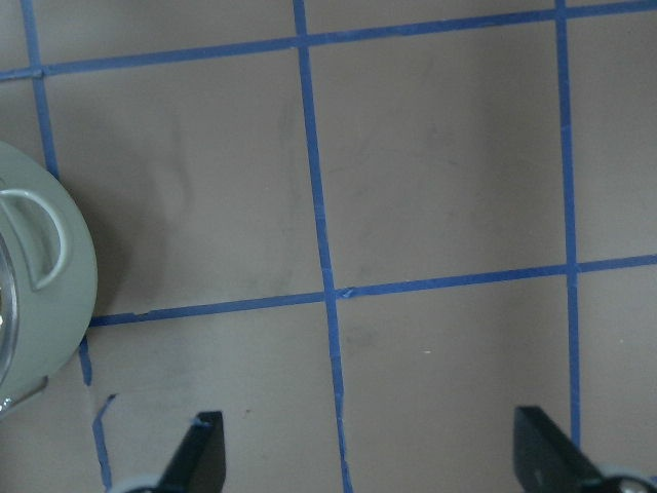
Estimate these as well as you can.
Estimate the true distance between point (x=501, y=212) and point (x=37, y=233). I need it in mm.
Answer: About 388 millimeters
How far away does point (x=244, y=72) sit from the point where this was shot, in mm?
Answer: About 429 millimeters
Need to know the nearer one: point (x=338, y=17) or point (x=37, y=233).
Answer: Point (x=37, y=233)
